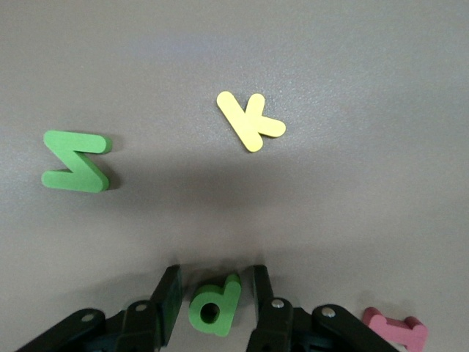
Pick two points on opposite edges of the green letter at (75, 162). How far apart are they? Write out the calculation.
Actual size ~ 2.9 cm
Opposite edges: (73, 190), (79, 133)
Size in the image = sqrt((79 - 73)**2 + (190 - 133)**2) = 57 px
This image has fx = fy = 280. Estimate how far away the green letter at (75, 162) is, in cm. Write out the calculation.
Distance = focal length * actual size / size in the image = 280 * 2.9 / 57 = 14.2 cm
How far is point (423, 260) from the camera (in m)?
0.153
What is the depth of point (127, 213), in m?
0.150
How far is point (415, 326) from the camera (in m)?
0.149
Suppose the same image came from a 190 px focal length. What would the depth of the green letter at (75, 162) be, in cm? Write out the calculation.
Distance = focal length * actual size / size in the image = 190 * 2.9 / 57 = 9.7 cm
